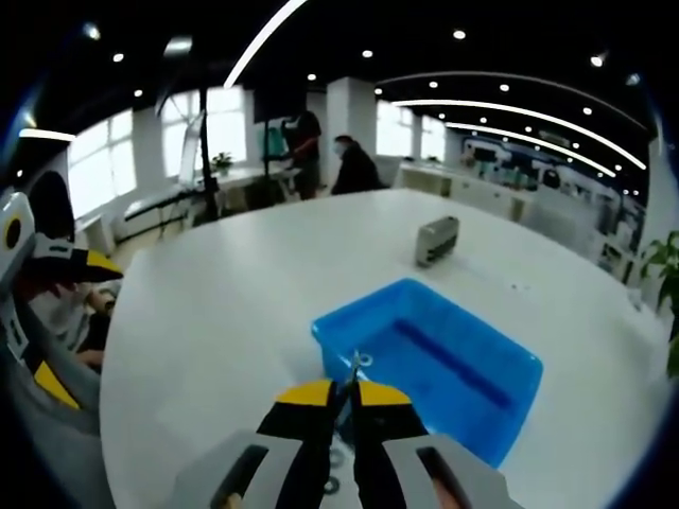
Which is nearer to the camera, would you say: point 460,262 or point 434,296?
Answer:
Point 434,296
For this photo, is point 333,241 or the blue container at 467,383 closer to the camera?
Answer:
The blue container at 467,383
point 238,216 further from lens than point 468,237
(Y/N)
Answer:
Y
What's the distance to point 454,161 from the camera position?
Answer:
Roughly 485.8 cm
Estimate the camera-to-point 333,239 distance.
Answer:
Roughly 45.1 cm
